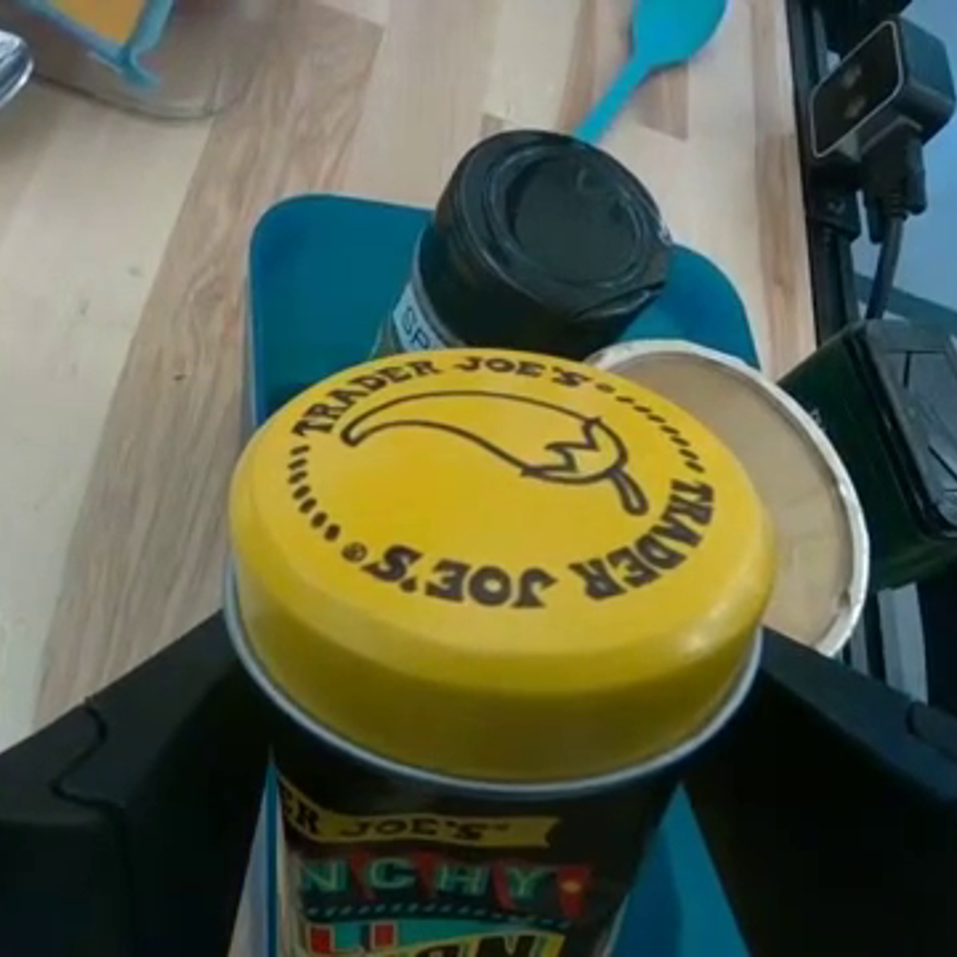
> For a robot that picked up the blue tray at [330, 240], which way would it carry it to reach the yellow lid at [503, 530], left or right in the frame?
Right.
> Measured against the blue tray at [330, 240], does the black lid at [543, 253] sit left or right in the frame?
Right.
> Taking the yellow lid at [503, 530] as the reference, is the black lid at [543, 253] closer or farther from the camera's point of view?
Farther.
